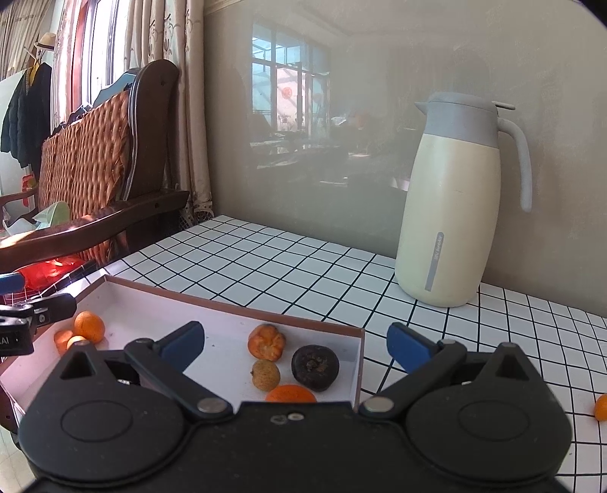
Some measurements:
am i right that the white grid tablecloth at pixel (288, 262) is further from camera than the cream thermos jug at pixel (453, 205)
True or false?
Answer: true
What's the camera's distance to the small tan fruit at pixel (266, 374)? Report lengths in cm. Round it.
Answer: Estimated at 23 cm.
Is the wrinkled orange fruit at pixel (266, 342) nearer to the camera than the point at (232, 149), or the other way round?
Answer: It looks like the wrinkled orange fruit at pixel (266, 342) is nearer.
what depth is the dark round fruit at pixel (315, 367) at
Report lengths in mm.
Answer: Somewhere near 233 mm.
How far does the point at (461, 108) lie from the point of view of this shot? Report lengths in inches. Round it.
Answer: 10 in, roughly.
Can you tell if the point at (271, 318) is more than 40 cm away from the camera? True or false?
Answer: false
